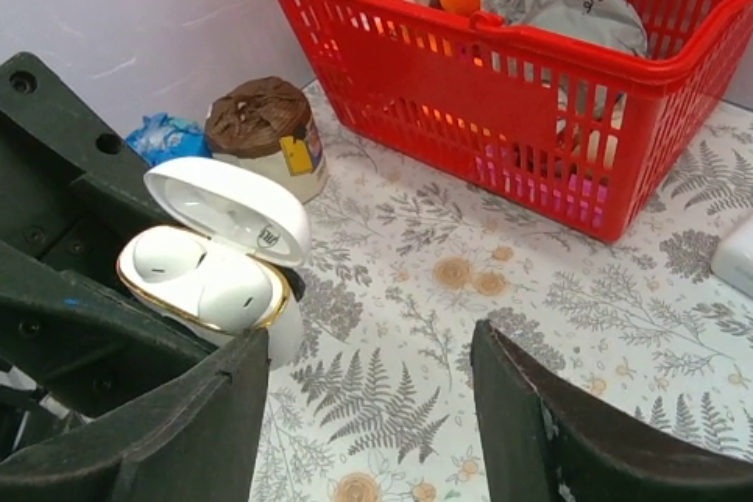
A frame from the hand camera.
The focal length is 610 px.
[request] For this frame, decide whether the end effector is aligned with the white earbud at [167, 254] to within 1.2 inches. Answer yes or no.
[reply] no
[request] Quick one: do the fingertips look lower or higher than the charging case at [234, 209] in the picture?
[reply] lower
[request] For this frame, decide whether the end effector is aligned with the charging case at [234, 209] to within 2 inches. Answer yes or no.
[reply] yes
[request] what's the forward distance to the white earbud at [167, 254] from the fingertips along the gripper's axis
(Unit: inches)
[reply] 0.9 inches
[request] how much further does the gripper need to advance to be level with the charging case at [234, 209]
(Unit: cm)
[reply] 3.1 centimeters
